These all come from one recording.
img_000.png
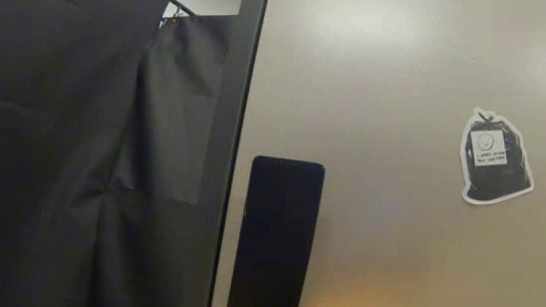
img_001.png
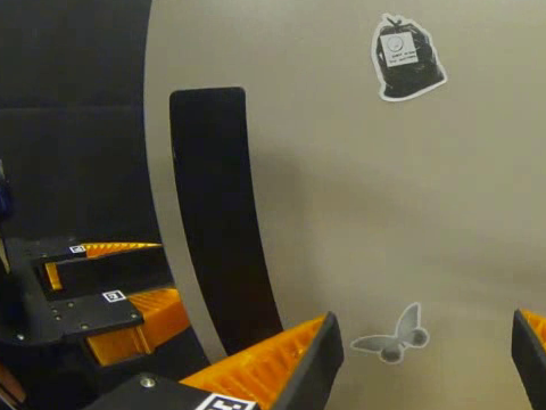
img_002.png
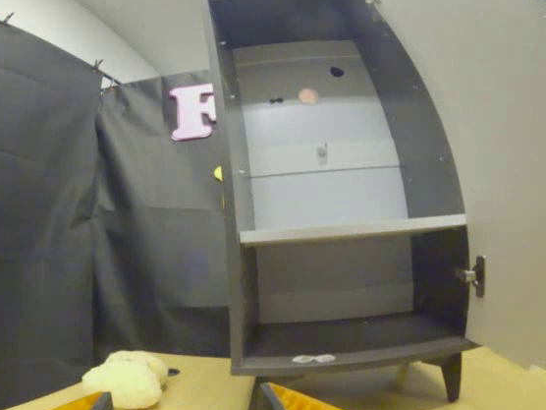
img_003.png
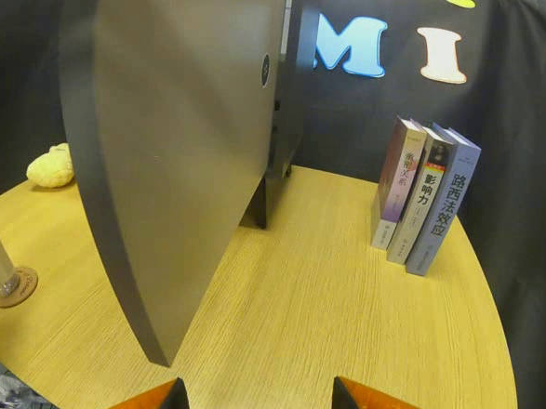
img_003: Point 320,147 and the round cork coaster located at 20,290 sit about 85.2 cm from each other.
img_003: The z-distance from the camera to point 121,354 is 25.3 cm.
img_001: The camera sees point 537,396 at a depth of 8.6 cm.
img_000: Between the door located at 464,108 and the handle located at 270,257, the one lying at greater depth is the door.
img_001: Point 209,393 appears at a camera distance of 9.3 cm.
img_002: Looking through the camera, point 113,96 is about 124.3 cm away.
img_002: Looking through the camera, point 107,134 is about 114.7 cm away.
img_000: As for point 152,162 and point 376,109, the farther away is point 152,162.
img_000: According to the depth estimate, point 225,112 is 17.5 cm from the camera.
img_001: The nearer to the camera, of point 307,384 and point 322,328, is point 307,384.
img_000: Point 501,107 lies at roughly 13.8 cm from the camera.
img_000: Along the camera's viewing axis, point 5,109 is 57.3 cm out.
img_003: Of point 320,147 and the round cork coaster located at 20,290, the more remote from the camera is point 320,147.
